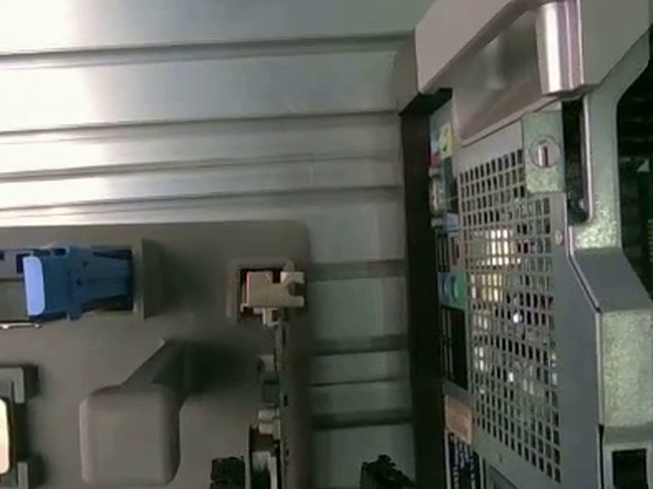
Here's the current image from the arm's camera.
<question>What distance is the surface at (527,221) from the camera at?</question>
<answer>22.8 cm</answer>
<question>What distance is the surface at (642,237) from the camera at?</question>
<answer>34.4 cm</answer>
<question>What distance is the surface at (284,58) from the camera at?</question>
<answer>34.7 cm</answer>
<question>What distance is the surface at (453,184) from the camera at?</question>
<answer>30.4 cm</answer>
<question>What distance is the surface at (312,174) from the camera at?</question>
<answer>34.7 cm</answer>
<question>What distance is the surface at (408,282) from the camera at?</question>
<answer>33.3 cm</answer>
